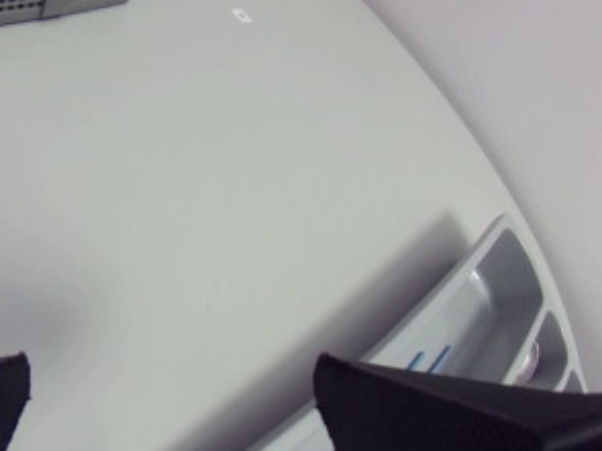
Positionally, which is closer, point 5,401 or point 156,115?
point 5,401

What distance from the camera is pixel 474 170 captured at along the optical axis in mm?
526

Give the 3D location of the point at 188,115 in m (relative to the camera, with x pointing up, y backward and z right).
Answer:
(0.073, -0.294, -0.072)

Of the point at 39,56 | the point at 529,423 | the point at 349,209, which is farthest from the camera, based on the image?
the point at 349,209

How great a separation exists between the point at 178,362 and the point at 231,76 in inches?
8.63

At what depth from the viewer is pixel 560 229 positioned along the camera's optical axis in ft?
1.840

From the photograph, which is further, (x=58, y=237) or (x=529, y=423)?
(x=58, y=237)

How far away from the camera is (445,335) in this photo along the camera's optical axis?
355 mm

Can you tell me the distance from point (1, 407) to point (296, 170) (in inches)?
10.85

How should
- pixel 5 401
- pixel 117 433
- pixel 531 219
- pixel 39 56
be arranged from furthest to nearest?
pixel 531 219
pixel 39 56
pixel 117 433
pixel 5 401

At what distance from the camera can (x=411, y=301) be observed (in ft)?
1.134

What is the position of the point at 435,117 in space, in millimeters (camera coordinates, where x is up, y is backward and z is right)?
(125, -524, 163)

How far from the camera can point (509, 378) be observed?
0.969 ft

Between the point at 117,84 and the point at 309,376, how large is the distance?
0.216 meters

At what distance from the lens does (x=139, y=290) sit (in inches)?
8.67

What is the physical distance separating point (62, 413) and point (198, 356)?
7.6cm

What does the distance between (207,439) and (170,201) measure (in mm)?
132

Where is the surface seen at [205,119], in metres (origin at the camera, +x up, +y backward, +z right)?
(0.072, -0.302, -0.062)

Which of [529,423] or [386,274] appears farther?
[386,274]

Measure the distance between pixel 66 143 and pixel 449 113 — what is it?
47.0 centimetres

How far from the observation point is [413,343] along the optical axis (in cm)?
32.5

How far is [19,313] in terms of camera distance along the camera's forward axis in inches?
7.01

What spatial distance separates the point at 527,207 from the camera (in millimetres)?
580
